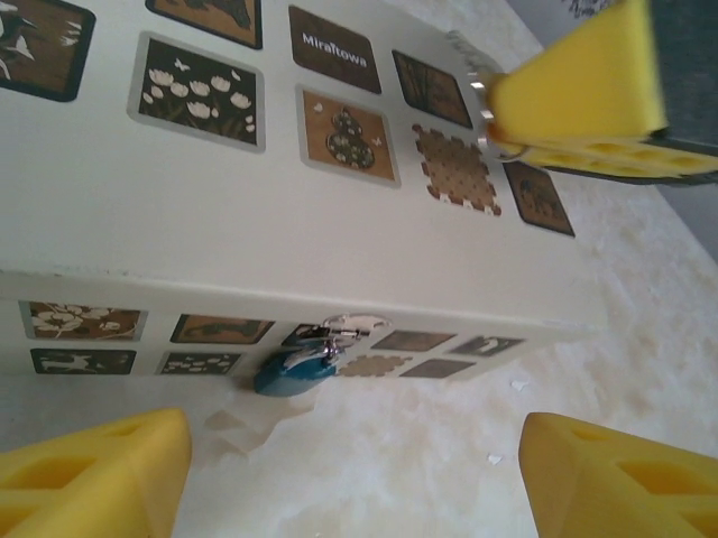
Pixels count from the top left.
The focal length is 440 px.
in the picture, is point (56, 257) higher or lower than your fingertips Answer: In the picture, point (56, 257) appears higher than the fingertips.
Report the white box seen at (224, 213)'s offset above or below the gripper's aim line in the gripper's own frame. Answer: You'd move 3.4 cm up.
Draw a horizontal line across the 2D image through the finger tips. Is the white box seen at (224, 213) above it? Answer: Yes.
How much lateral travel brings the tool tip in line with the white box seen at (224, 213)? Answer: 3.5 cm left, approximately.
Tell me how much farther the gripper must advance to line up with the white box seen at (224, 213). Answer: 4.4 cm forward.
